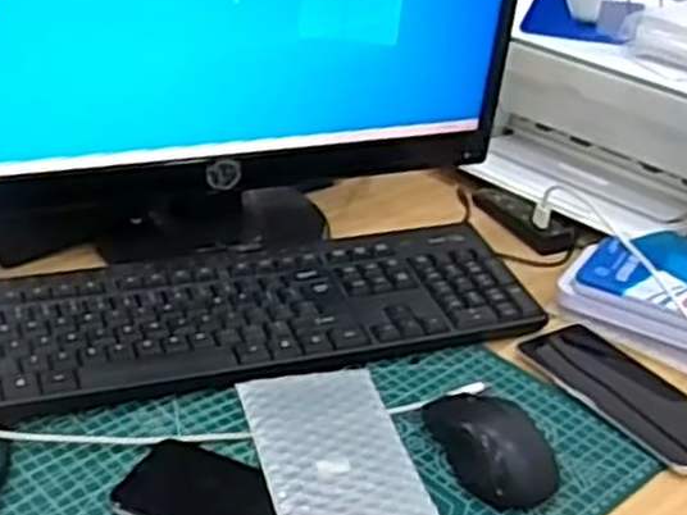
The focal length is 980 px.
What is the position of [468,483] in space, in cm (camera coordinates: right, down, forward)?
(7.8, 14.1, 60.7)

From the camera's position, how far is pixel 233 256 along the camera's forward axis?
2.530ft

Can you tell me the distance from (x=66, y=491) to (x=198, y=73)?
1.107ft

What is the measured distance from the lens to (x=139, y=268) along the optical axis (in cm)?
74.0

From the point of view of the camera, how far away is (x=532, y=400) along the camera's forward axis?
686mm

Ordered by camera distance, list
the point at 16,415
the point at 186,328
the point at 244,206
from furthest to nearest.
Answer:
the point at 244,206
the point at 186,328
the point at 16,415

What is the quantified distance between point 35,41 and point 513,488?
447mm

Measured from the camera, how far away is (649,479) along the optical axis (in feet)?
2.038

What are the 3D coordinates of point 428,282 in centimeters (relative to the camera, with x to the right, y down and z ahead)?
(6.7, 2.0, 77.1)

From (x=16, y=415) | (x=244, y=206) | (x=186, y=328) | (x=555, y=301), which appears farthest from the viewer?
(x=244, y=206)

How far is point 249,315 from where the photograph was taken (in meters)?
0.711

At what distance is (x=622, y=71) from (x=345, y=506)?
1.673 ft

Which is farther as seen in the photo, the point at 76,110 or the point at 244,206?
the point at 244,206

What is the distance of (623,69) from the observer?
34.72 inches

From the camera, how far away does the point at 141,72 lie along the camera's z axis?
742 millimetres

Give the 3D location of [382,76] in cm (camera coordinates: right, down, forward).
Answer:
(3.3, -15.1, 82.1)

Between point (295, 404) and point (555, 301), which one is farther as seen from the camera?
point (555, 301)

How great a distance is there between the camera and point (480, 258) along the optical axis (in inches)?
31.67

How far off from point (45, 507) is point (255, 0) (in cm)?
39.6

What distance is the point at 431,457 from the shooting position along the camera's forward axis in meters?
0.625

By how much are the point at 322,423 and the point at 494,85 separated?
383mm

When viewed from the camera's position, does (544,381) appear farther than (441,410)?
Yes

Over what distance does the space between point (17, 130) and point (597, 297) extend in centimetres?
45.7
